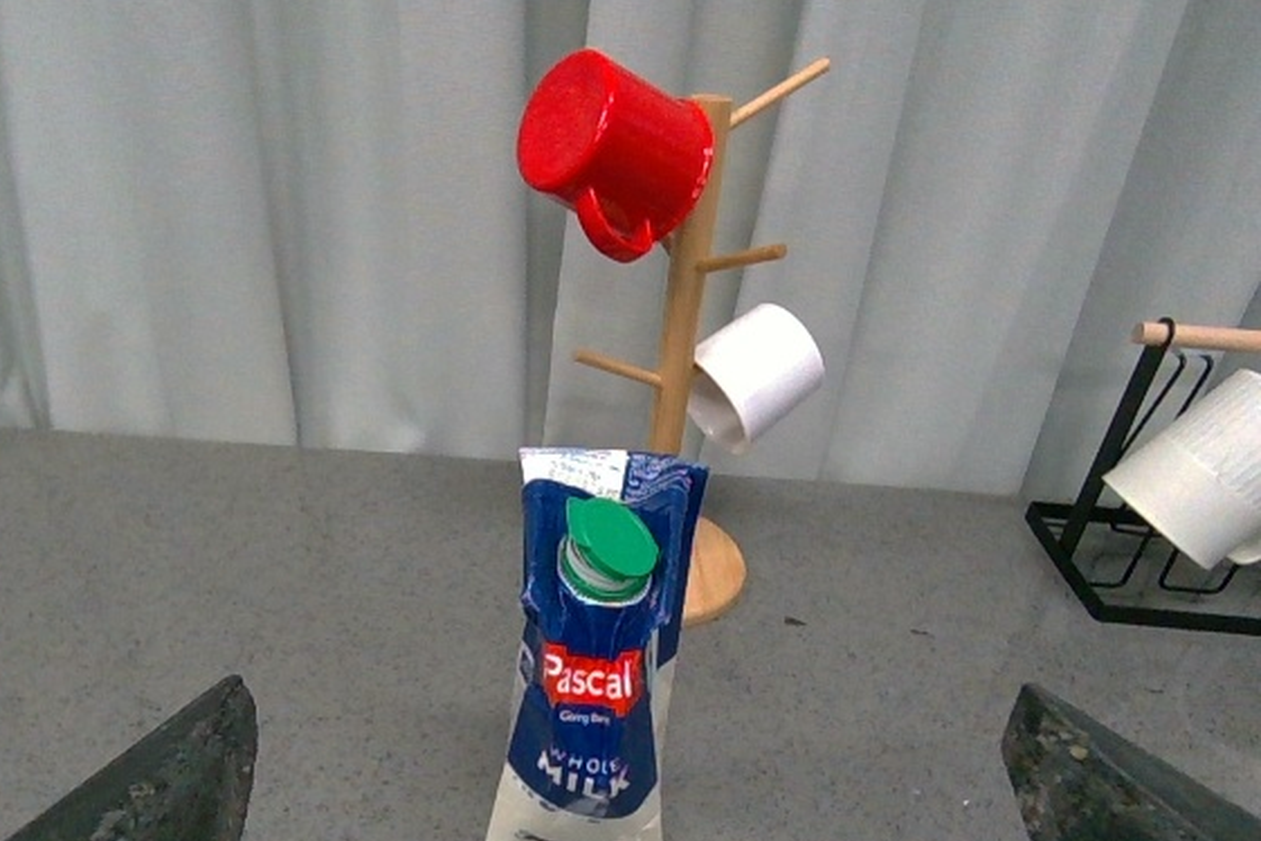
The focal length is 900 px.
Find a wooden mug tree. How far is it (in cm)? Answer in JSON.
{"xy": [718, 567], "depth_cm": 58.9}
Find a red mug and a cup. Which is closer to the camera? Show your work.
Red mug: at (619, 149), depth: about 40.0 cm
Cup: at (758, 365), depth: about 51.3 cm
Depths: 40.0 < 51.3
Closer to the camera: red mug
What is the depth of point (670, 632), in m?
0.29
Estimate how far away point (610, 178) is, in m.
0.41
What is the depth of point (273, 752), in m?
0.45
